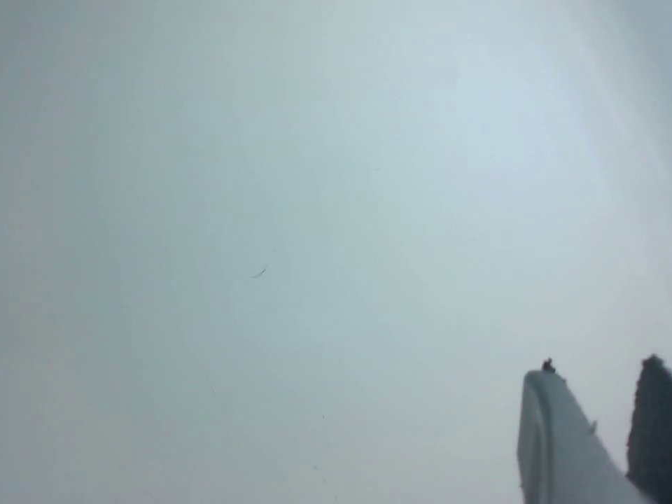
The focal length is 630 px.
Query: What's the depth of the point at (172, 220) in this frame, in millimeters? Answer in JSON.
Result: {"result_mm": 417}
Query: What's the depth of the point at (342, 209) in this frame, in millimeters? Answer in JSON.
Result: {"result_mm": 446}
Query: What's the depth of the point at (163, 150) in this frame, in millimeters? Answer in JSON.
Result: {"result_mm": 426}
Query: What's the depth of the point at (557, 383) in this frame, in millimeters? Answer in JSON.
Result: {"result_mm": 102}
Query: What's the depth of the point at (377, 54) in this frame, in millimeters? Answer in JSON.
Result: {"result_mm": 483}
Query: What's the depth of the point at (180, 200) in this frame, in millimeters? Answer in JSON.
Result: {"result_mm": 421}
